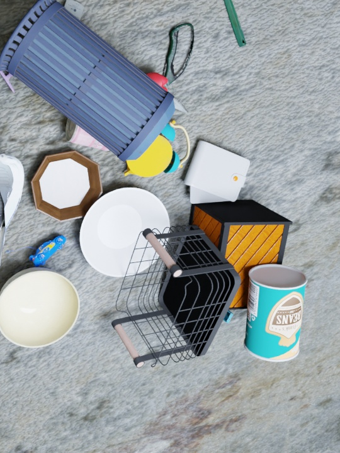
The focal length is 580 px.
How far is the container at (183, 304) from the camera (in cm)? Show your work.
Opposite edges: (175, 226), (175, 361)
Physical span ≈ 24.5 cm
Span in the image = 361 - 226 = 135 px
Distance = focal length × physical span / span in the image = 580 × 24.5 / 135 = 105.3 cm
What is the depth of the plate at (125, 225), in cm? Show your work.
Opposite edges: (80, 226), (170, 226)
Physical span ≈ 16.7 cm
Span in the image = 170 - 80 = 90 px
Distance = focal length × physical span / span in the image = 580 × 16.7 / 90 = 107.6 cm
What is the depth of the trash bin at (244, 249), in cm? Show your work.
Opposite edges: (240, 200), (240, 308)
Physical span ≈ 20.8 cm
Span in the image = 308 - 200 = 108 px
Distance = focal length × physical span / span in the image = 580 × 20.8 / 108 = 111.7 cm
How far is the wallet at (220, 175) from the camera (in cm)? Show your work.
Opposite edges: (214, 144), (193, 203)
Physical span ≈ 12.0 cm
Span in the image = √((214 - 193)² + (203 - 144)²) = 63 px
Distance = focal length × physical span / span in the image = 580 × 12.0 / 63 = 110.5 cm
